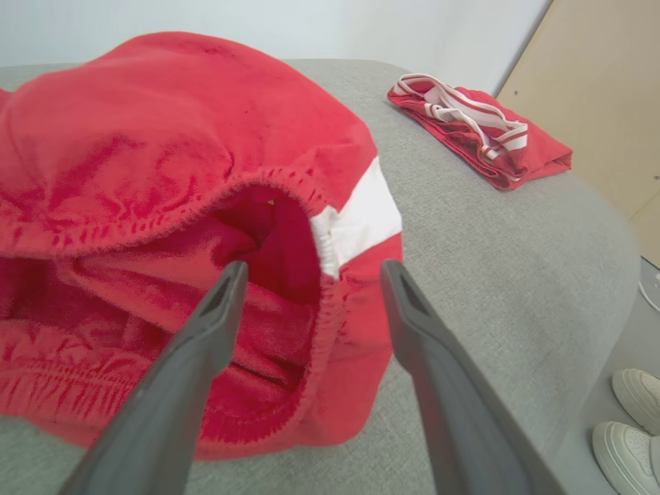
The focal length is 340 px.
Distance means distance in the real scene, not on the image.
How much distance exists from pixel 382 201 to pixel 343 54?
2.206ft

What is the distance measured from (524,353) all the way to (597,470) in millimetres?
476

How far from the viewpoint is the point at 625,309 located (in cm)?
30.0

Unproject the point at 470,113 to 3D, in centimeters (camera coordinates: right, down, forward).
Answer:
(14.1, -13.5, 34.5)

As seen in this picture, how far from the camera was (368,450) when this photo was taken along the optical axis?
5.46 inches

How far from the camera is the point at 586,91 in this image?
1.008 m

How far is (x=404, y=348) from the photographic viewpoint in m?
0.085

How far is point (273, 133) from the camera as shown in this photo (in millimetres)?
143

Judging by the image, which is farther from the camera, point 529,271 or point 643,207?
point 643,207

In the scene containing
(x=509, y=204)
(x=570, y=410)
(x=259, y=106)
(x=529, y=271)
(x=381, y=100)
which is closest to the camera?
(x=259, y=106)

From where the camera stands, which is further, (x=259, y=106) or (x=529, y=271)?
(x=529, y=271)

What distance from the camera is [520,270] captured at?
26.3cm

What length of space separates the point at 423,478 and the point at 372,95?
0.374m

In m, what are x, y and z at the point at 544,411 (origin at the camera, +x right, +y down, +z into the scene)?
(0.123, 0.094, 0.189)

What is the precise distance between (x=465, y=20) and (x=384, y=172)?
33.00 inches

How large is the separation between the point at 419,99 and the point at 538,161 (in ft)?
0.476

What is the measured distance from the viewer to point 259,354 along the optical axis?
134mm

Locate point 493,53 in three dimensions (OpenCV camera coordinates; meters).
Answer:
(0.492, -0.586, 1.037)

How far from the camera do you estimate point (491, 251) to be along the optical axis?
0.866ft

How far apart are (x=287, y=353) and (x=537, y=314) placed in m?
0.196

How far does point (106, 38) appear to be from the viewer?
1.431ft

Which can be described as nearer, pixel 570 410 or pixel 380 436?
pixel 380 436

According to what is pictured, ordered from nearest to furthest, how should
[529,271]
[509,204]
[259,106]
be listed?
[259,106] < [529,271] < [509,204]
